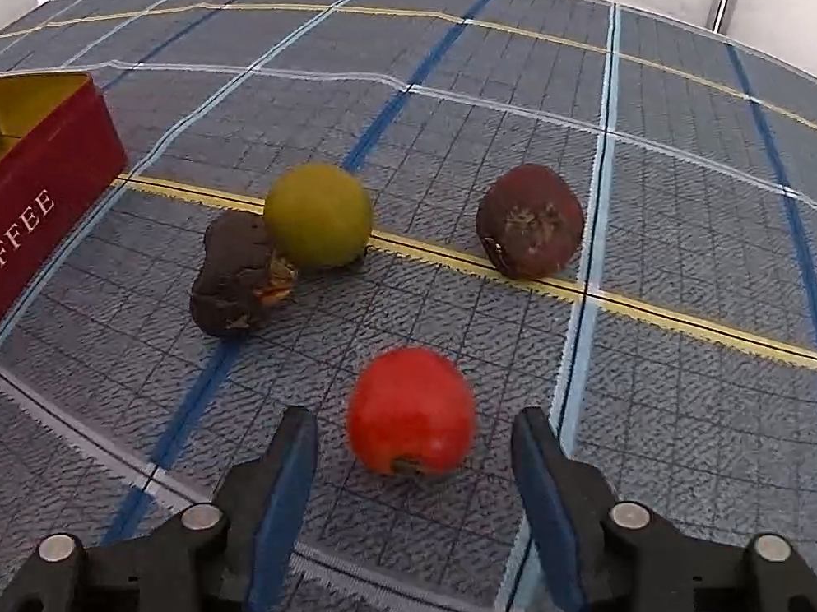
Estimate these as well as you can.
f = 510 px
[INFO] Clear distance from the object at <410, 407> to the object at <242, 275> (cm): 3.8
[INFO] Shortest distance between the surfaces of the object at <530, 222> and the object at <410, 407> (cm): 4.9
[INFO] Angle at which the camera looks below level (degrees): 53
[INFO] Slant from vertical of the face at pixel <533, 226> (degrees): 46
